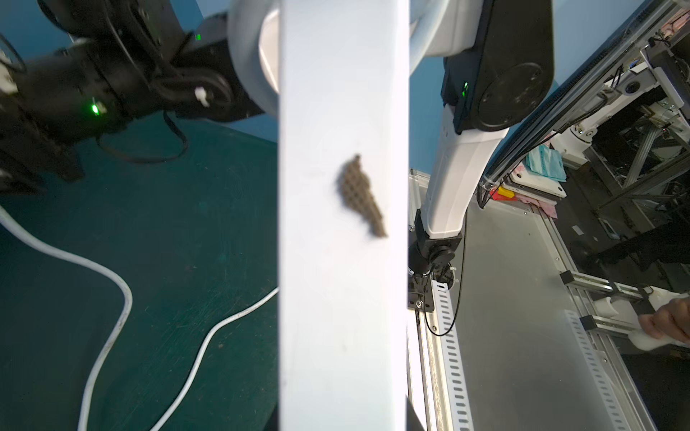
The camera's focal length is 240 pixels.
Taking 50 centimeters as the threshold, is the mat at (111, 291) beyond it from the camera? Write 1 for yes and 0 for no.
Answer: 0
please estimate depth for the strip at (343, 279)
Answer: 5.5 centimeters
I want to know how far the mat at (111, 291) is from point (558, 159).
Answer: 125.4 centimeters
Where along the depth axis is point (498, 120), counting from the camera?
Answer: 22.5 centimeters
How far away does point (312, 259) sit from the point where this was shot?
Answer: 5.5 centimeters
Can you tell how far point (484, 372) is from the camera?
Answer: 45.8 centimeters
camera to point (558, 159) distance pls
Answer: 85.4 centimeters
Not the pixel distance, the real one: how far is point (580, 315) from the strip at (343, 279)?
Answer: 85.4 centimeters
